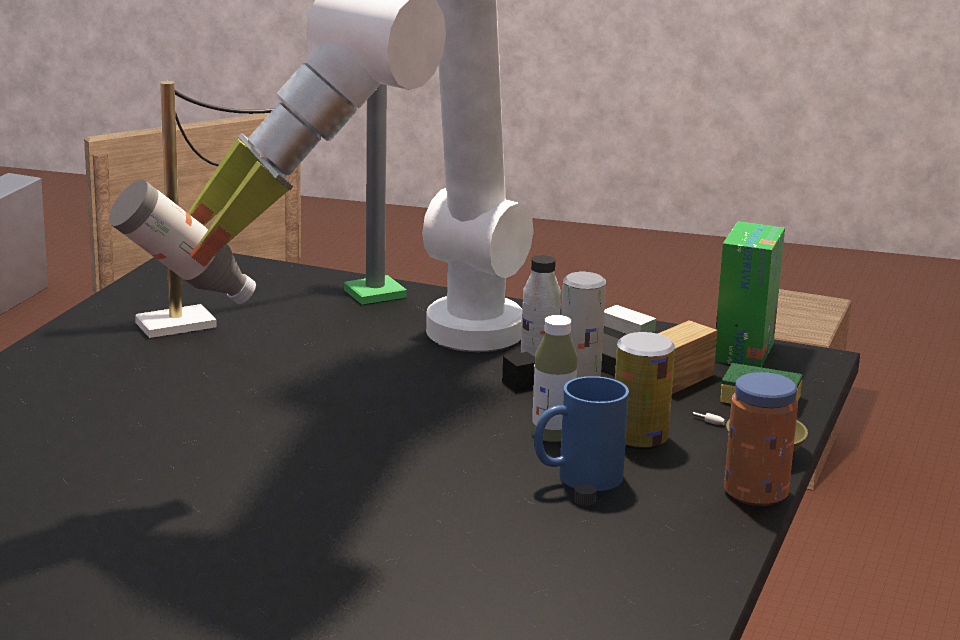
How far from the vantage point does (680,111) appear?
5.305 metres

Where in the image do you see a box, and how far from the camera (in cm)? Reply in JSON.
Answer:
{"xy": [748, 293], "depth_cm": 227.0}

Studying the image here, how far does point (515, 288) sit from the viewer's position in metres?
4.957

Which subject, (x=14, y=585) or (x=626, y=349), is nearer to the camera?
(x=14, y=585)

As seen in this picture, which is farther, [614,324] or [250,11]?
[250,11]

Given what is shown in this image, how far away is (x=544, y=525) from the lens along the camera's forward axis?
1.896 meters

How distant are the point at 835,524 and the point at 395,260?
5.927ft

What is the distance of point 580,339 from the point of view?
2.209m

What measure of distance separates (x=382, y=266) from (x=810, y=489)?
1688 millimetres

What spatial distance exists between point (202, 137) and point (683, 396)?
140.5 centimetres

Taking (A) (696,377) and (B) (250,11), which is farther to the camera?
(B) (250,11)

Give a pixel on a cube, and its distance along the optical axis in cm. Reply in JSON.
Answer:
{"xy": [519, 371], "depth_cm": 220.5}

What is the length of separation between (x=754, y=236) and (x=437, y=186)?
3318 mm

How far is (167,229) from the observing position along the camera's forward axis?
1833 millimetres

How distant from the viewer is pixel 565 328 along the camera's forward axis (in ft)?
6.711

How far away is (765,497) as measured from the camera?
76.44 inches

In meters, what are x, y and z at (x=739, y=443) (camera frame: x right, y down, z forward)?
(0.278, 0.132, 1.931)

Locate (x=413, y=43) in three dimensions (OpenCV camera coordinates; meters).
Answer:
(-0.068, -0.281, 1.835)

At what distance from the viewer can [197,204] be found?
1.898 meters
